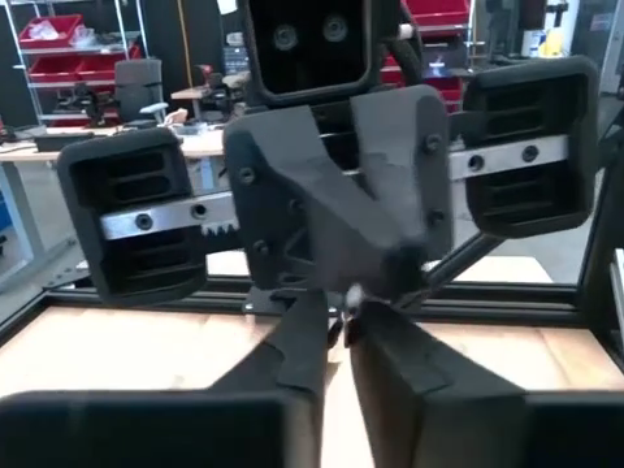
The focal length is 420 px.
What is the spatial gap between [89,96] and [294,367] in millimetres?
2824

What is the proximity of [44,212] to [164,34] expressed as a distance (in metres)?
2.26

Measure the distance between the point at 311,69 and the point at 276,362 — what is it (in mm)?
121

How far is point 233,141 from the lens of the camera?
0.425 feet

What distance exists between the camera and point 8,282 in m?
2.37

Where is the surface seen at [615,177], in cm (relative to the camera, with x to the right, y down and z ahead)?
(31.3, -5.8, 44.0)

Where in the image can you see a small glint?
[346, 300]

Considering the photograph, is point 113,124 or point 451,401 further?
point 113,124

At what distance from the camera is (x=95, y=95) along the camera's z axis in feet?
8.11

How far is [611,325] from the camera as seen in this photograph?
0.48 meters

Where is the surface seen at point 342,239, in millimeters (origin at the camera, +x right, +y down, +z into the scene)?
(7, 1, 96)

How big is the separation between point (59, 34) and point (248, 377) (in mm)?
5387

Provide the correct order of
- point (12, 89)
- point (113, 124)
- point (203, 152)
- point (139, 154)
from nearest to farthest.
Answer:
1. point (139, 154)
2. point (203, 152)
3. point (113, 124)
4. point (12, 89)

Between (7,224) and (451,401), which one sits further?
(7,224)

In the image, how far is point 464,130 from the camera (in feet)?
0.51

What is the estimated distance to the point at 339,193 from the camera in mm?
104

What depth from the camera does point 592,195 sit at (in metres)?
0.16

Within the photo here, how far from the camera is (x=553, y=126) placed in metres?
0.16
